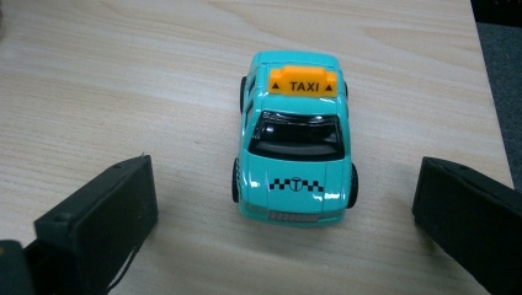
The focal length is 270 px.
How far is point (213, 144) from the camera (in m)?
0.112
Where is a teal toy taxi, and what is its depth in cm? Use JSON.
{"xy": [294, 173], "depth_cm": 7.0}
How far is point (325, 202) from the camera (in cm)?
7.2
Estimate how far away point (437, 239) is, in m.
0.077
